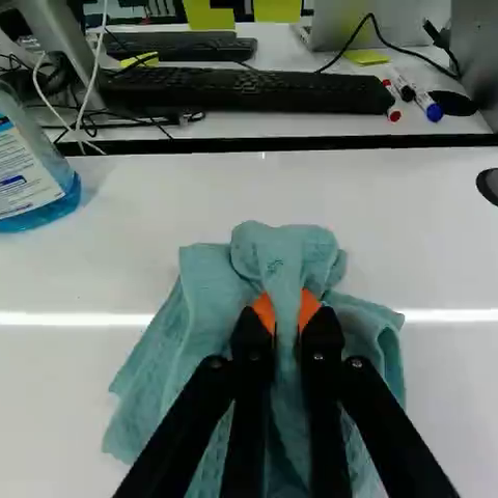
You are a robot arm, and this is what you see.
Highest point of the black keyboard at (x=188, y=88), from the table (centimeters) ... 4
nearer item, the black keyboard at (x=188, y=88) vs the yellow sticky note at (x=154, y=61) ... black keyboard
